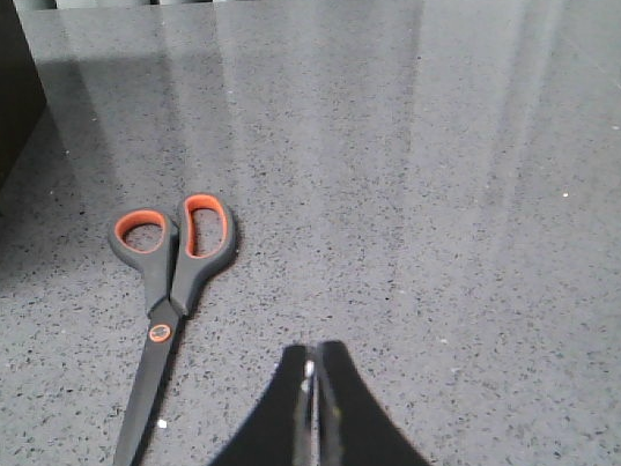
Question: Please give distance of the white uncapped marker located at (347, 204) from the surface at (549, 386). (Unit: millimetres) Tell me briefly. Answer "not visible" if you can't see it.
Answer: not visible

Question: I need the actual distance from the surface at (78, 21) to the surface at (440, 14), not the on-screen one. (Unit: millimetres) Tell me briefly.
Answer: The distance is about 416 mm.

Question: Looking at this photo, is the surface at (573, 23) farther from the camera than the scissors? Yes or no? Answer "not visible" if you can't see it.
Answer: Yes

